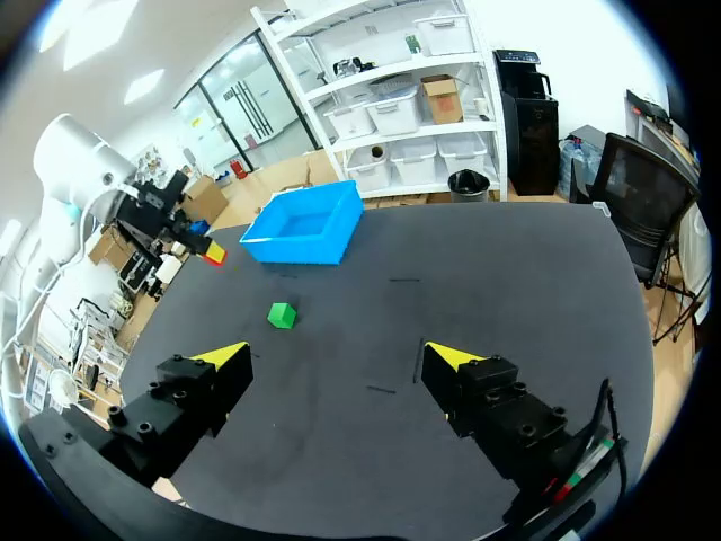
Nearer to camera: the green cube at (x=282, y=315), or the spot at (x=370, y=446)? The spot at (x=370, y=446).
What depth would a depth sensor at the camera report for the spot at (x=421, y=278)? Roughly 33 cm.
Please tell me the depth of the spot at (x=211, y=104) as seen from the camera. Roughly 291 cm.
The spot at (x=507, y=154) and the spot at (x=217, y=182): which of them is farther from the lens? The spot at (x=217, y=182).
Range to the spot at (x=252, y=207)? Roughly 265 cm.
